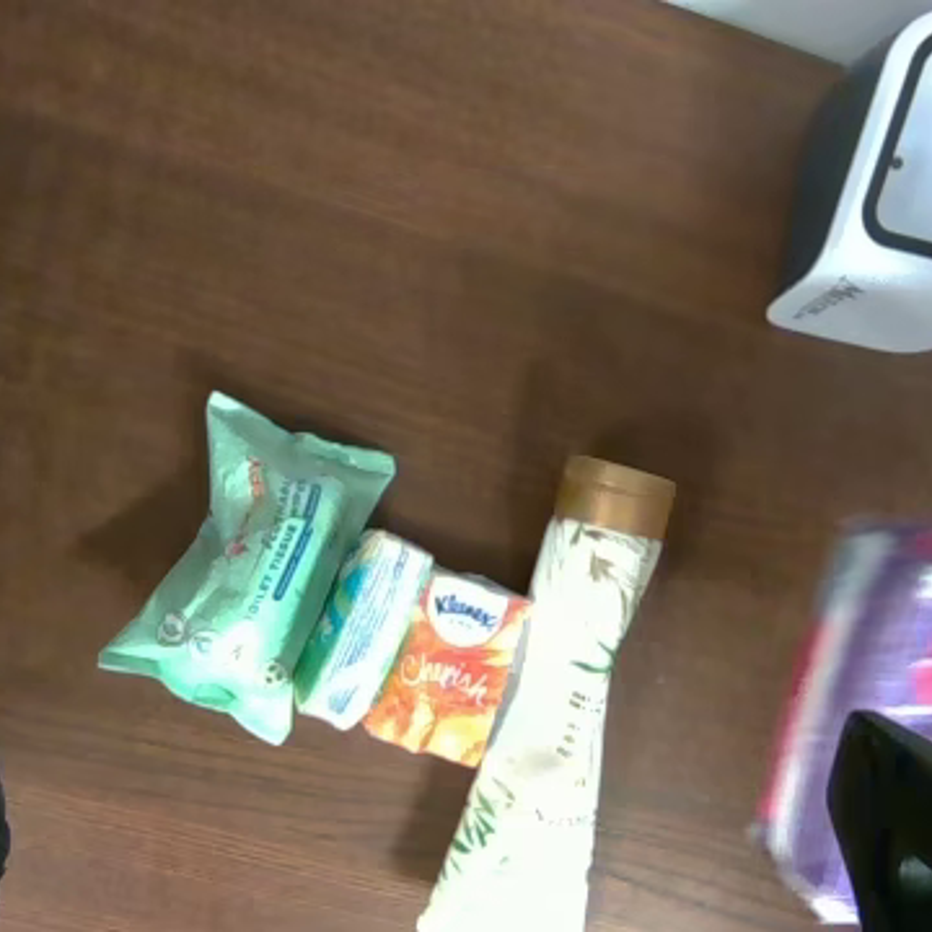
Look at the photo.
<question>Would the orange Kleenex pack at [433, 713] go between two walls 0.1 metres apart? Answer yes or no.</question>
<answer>Yes</answer>
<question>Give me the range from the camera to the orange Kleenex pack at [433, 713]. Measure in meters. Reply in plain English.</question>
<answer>The scene depth at the orange Kleenex pack at [433, 713] is 0.346 metres.</answer>
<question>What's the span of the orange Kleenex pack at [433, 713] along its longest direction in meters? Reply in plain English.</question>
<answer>The estimate for the length of the orange Kleenex pack at [433, 713] is 0.076 metres.</answer>
